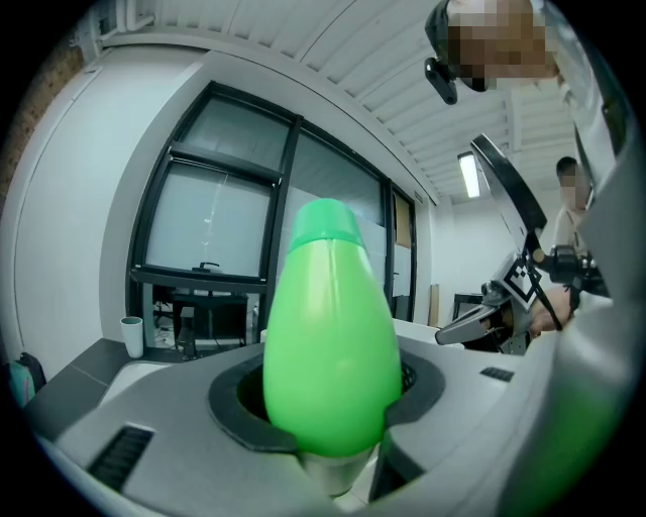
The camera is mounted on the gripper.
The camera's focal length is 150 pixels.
(1) How far does the surface at (389, 248) lie from the point of view of this shot? Answer in meters.
Solution: 2.08 m
(2) How far does the surface at (297, 180) lie from the point of view of this shot? Answer in meters.
Solution: 1.31 m
(3) How far does the surface at (410, 303) lie from the point of view of this shot? Answer in meters.
Solution: 2.51 m
(4) How far does the surface at (441, 261) lie from the point of view of this shot? Answer in meters.
Solution: 2.67 m
(5) How far does the surface at (335, 139) lie from the point of view of this shot? Answer in meters.
Solution: 1.53 m
(6) How far does the surface at (440, 326) lie from the point of view of this shot? Answer in meters.
Solution: 2.50 m
(7) From this vantage point, how far off is the surface at (396, 305)? Answer in meters.
Solution: 2.24 m
(8) Find the distance between the surface at (396, 305) and the surface at (441, 261). Answer in meters.
Solution: 1.49 m
